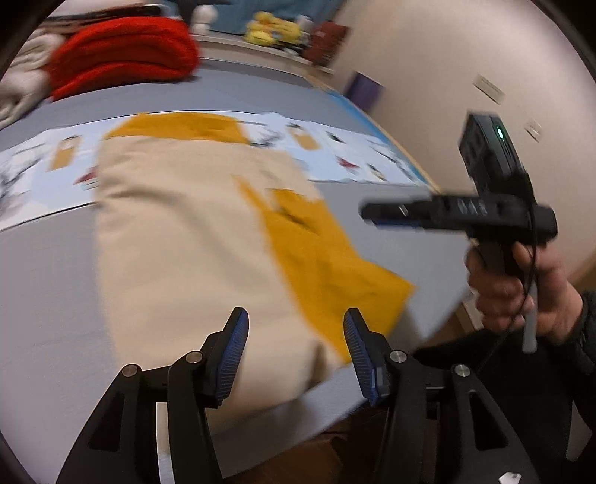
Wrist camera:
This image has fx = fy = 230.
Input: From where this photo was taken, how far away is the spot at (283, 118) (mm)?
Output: Approximately 623 mm.
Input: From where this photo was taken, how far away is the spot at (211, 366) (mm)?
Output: Approximately 71 mm.
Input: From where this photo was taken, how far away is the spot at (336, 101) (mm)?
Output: Approximately 1032 mm.
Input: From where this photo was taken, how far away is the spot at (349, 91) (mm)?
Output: Approximately 1155 mm.
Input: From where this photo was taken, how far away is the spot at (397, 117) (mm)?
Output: Approximately 1151 mm.
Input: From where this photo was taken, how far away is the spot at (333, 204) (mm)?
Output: Approximately 464 mm.
